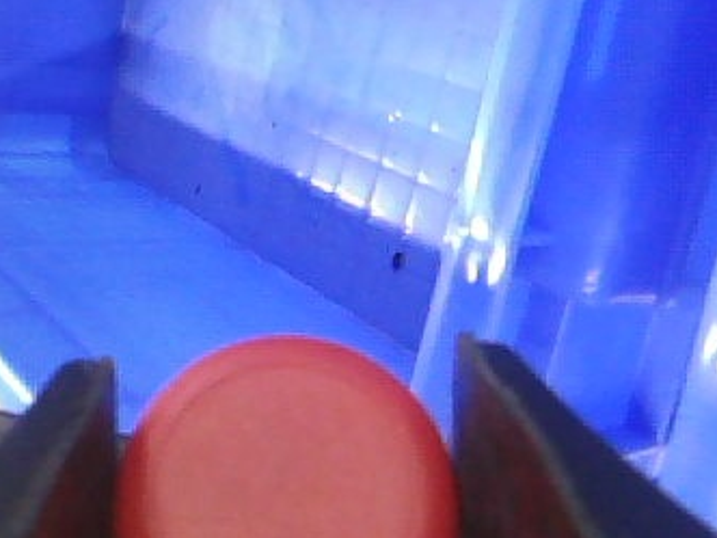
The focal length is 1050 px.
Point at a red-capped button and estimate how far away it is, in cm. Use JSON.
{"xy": [288, 502], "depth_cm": 10.2}
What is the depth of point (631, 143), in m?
0.220
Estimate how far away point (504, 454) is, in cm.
9.5
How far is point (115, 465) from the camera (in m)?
0.106
